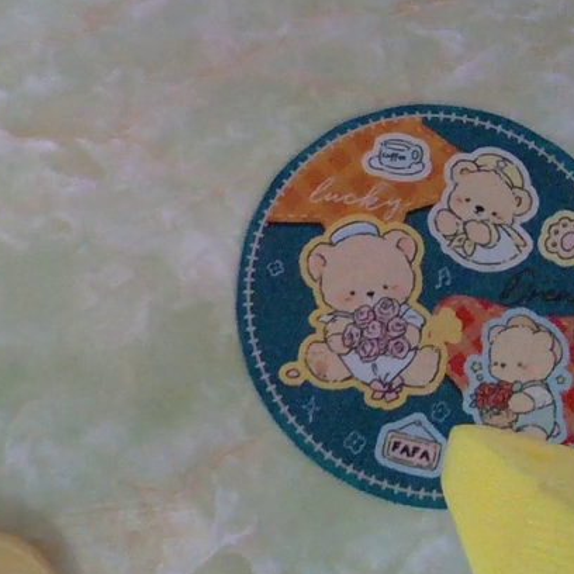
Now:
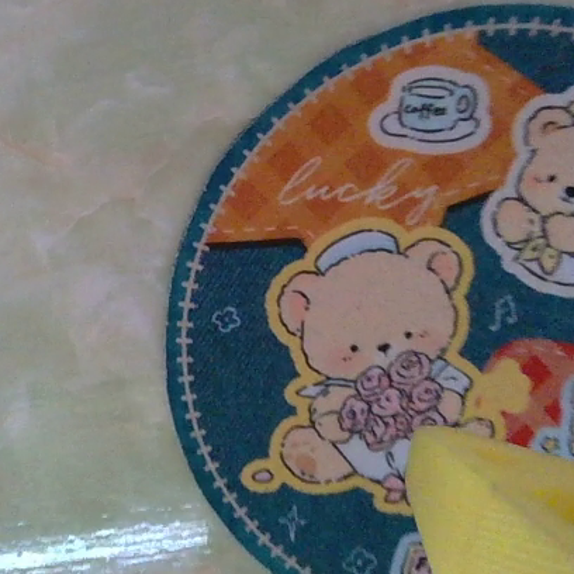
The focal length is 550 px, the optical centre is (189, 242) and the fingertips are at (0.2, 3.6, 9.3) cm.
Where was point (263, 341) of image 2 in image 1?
[297, 283]
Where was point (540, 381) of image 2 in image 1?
[468, 323]
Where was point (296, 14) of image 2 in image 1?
[322, 101]
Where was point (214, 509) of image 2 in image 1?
[260, 396]
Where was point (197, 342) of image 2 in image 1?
[257, 281]
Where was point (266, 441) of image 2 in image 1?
[296, 349]
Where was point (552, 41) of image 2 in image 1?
[463, 125]
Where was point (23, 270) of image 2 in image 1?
[154, 231]
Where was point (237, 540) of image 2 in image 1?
[273, 420]
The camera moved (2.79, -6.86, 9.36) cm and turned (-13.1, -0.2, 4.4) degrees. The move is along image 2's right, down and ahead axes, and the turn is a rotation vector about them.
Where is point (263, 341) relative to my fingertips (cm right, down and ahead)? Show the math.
In image 1: (297, 283)
Lens distortion: small
With the camera's turn undone = (297, 283) rotated by (13.1, 0.2, -4.4) degrees = (298, 148)
Shift in y = 148 - 341 = -193 px
Pixels from centre = 148 - 242 = -94 px
Depth = (focal length * move down - pixels from centre * move ahead) / shift = (550 * (-6.86) - (-94) * 9.36) / (-193) = (-3773 - (-879.84)) / (-193) = -2893.16 / (-193) = 15.0 cm
Right of the camera = (x - centre x) * depth / focal length = (263 - 189) * 15.0 / 550 = 2.0 cm
Down from the camera = (y - centre y) * depth / focal length = (341 - 242) * 15.0 / 550 = 2.7 cm
Offset = (right, down, depth) - fingertips = (2.0, 2.7, 15.0) - (0.2, 3.6, 9.3) = (1.8, -0.9, 5.7) cm
Between the fingers? no
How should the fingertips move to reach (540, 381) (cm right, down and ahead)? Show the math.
In image 1: (468, 323)
Lens distortion: small
With the camera's turn undone = (468, 323) rotated by (13.1, 0.2, -4.4) degrees = (470, 175)
Shift in y = 175 - 381 = -206 px
Pixels from centre = 175 - 242 = -67 px
Depth = (focal length * move down - pixels from centre * move ahead) / shift = (550 * (-6.86) - (-67) * 9.36) / (-206) = (-3773 - (-627.12)) / (-206) = -3145.88 / (-206) = 15.3 cm
Right of the camera = (x - centre x) * depth / focal length = (540 - 189) * 15.3 / 550 = 9.8 cm
Down from the camera = (y - centre y) * depth / focal length = (381 - 242) * 15.3 / 550 = 3.9 cm
Offset = (right, down, depth) - fingertips = (9.8, 3.9, 15.3) - (0.2, 3.6, 9.3) = (9.6, 0.3, 6.0) cm
Between the fingers? no
